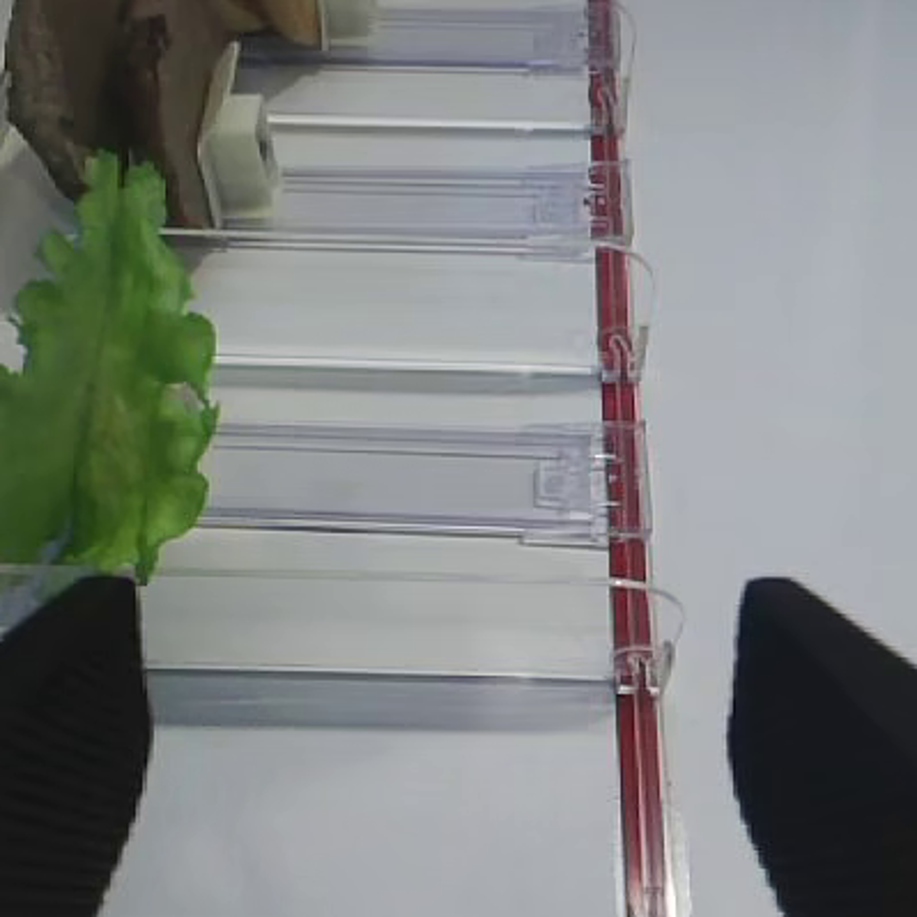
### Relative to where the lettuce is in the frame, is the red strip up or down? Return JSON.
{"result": "down"}

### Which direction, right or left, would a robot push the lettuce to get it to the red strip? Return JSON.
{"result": "right"}

